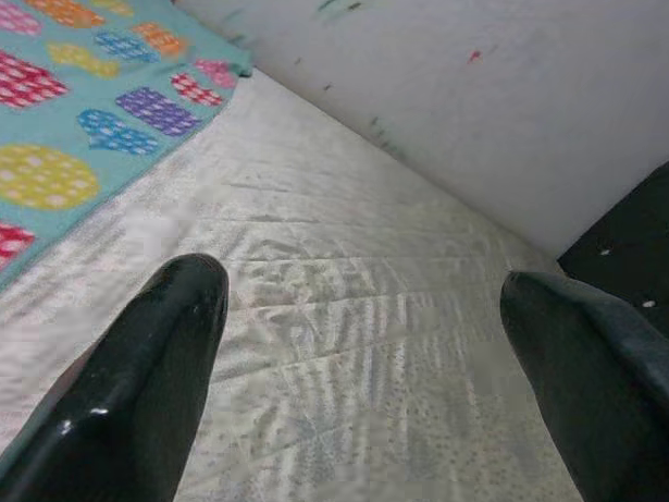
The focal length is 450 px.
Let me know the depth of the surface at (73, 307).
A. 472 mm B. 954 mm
A
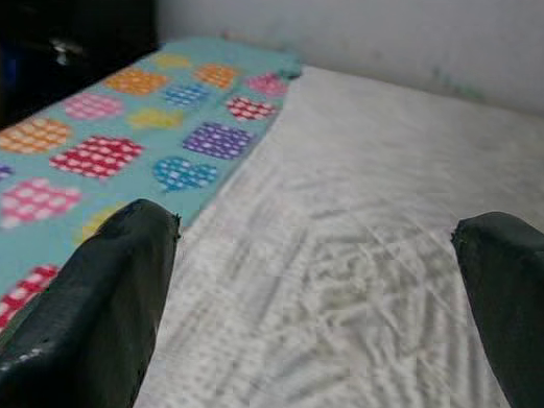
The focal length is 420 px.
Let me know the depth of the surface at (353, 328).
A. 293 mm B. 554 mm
B
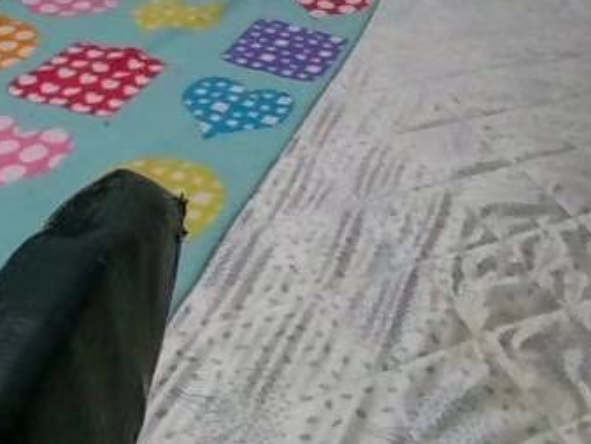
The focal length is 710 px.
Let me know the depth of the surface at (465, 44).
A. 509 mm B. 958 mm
B
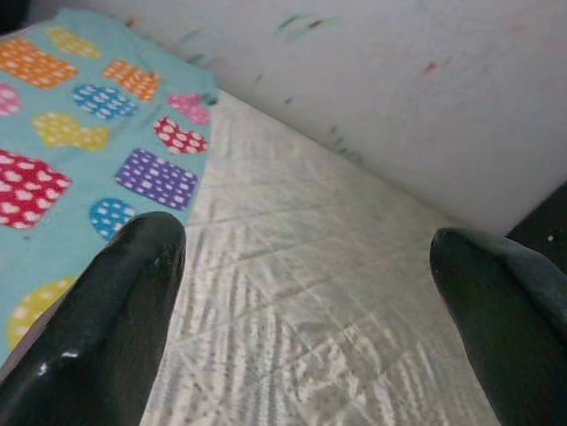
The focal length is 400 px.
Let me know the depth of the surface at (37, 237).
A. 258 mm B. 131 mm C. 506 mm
C
